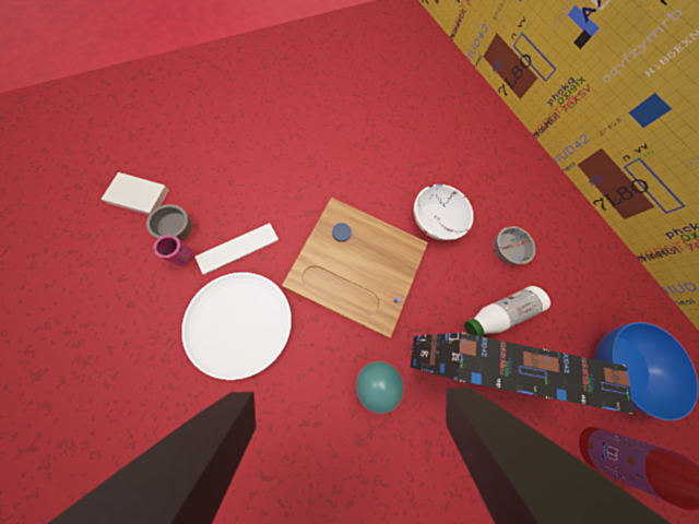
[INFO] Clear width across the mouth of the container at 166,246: 3 centimetres
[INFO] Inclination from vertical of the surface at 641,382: 90°
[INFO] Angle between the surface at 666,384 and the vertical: 31°
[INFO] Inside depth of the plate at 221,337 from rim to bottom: 1 centimetre
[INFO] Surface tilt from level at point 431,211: 0°
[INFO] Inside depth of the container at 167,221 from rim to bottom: 2 centimetres
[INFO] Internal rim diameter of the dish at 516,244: 7 centimetres
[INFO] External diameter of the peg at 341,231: 3 centimetres
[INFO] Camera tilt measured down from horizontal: 72°
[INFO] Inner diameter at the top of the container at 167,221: 5 centimetres
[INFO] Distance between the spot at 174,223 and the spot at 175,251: 9 centimetres
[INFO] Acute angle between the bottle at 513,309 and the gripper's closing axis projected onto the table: 22°
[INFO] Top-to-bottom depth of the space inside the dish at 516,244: 2 centimetres
